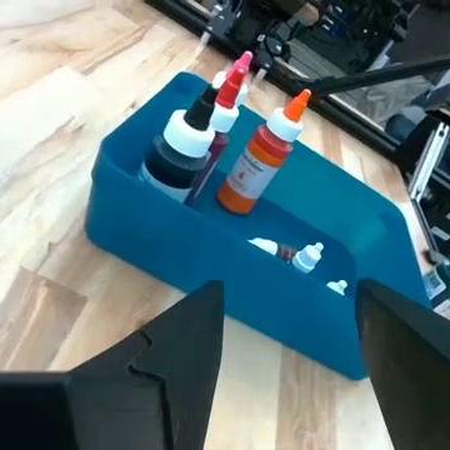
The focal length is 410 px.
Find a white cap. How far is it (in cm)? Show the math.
Position in the image: (188, 139)
Opposite edges: (168, 123), (207, 147)
Apparent span = sqrt((207 - 168)^2 + (147 - 123)^2) = 46 px
Physical span: about 2.6 cm
Distance = focal length * physical span / apparent span = 410 * 2.6 / 46 = 23.2 cm
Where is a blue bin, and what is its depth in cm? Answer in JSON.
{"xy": [183, 241], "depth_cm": 24.5}
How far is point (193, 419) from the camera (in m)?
0.077
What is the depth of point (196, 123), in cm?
22.9
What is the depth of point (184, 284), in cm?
27.0
